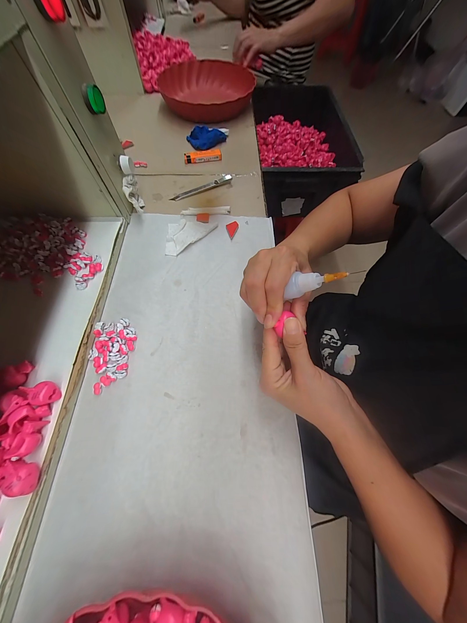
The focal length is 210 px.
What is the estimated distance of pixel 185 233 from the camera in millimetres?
360

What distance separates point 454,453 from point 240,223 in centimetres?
37.6

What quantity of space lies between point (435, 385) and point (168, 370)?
0.875ft

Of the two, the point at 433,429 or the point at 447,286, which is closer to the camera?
the point at 433,429

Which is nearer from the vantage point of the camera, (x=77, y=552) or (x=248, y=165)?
(x=77, y=552)

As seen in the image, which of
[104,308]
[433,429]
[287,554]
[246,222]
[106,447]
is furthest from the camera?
[246,222]

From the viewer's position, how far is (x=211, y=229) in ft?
1.209

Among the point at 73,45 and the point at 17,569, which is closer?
the point at 17,569

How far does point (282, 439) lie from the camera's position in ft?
0.779

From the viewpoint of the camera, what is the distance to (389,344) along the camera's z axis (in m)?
0.207

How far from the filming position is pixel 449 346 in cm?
16.2

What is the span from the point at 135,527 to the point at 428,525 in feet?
0.883

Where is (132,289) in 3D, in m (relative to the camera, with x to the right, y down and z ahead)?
(-0.157, -0.034, 0.322)

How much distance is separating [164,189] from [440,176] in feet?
1.366

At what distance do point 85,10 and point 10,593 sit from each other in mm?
963

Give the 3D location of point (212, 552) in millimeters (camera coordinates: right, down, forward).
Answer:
(-21, 233, 201)

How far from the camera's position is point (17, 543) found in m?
0.191

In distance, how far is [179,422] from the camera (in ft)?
0.816

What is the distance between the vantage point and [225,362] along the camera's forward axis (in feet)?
0.913

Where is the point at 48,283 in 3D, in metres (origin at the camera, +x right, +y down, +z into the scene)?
(-0.269, -0.041, 0.301)

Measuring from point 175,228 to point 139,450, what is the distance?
333mm

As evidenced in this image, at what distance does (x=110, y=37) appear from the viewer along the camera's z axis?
0.486 meters

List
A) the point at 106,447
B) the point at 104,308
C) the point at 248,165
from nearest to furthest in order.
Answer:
the point at 106,447 < the point at 104,308 < the point at 248,165
